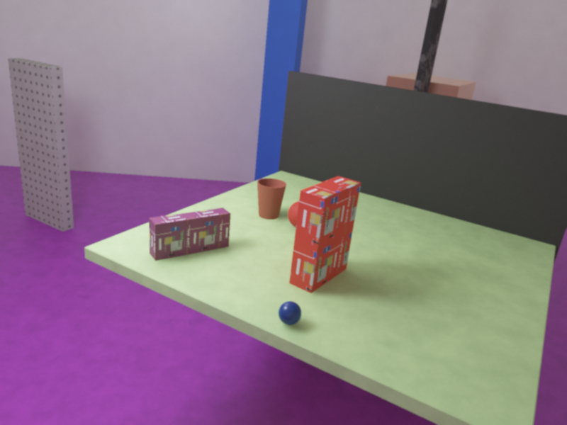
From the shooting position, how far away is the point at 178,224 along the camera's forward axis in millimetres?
1027

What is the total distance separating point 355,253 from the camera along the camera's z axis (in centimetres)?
116.1

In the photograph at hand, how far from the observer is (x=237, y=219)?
1287mm

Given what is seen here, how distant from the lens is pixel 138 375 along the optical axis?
1615 millimetres

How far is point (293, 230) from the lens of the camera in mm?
1254

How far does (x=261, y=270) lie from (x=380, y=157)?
0.686 m

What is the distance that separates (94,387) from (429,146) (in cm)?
131.8

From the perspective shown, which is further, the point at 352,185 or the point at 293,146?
the point at 293,146

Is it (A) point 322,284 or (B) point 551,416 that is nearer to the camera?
(A) point 322,284

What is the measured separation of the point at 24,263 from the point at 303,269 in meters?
1.773

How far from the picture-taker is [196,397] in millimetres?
1549

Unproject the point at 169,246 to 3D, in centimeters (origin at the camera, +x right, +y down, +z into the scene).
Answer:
(-25.0, 7.5, 103.4)

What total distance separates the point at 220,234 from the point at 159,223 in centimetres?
15.5

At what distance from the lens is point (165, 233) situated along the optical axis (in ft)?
3.336

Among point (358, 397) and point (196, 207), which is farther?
point (358, 397)

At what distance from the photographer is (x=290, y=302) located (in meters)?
0.853

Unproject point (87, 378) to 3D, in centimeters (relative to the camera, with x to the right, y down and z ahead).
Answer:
(-65.3, 55.4, 157.6)
